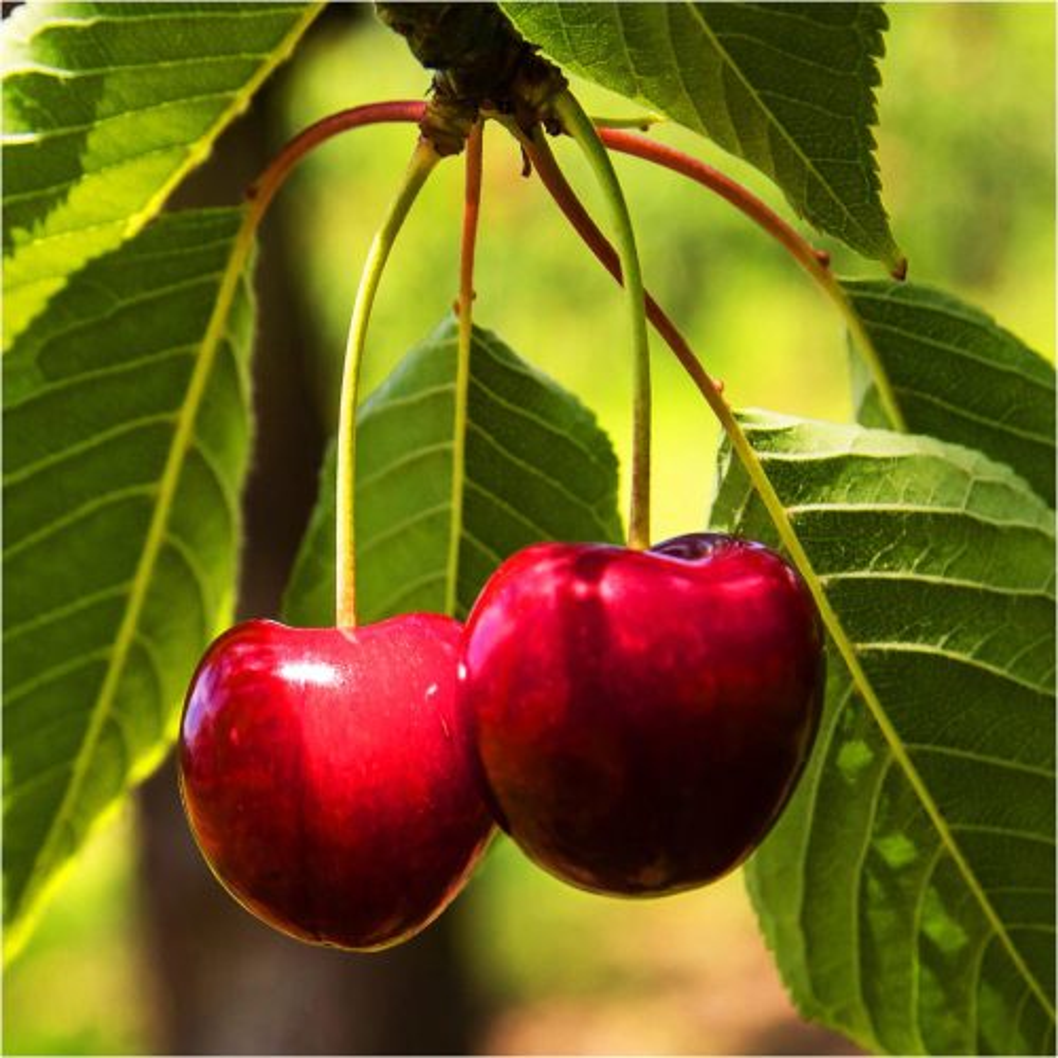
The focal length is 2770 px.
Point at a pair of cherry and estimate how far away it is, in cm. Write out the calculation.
Position in the image: (504, 737)
Edges: (187, 807), (822, 661)
Size in pixels = √((822 - 187)² + (807 - 661)²) = 652 px
True size ≈ 4.3 cm
Depth = focal length × true size / size in pixels = 2770 × 4.3 / 652 = 18.3 cm
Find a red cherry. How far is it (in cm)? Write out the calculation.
Position in the image: (642, 707)
Edges: (515, 834), (786, 563)
Size in pixels = √((786 - 515)² + (834 - 563)²) = 383 px
True size ≈ 2.5 cm
Depth = focal length × true size / size in pixels = 2770 × 2.5 / 383 = 18.1 cm
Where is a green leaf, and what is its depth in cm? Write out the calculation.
Position in the image: (447, 494)
Edges: (286, 608), (574, 400)
Size in pixels = √((574 - 286)² + (608 - 400)²) = 355 px
True size ≈ 3.2 cm
Depth = focal length × true size / size in pixels = 2770 × 3.2 / 355 = 25.0 cm
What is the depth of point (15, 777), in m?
0.251
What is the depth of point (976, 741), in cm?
22.5
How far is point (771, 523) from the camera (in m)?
0.219
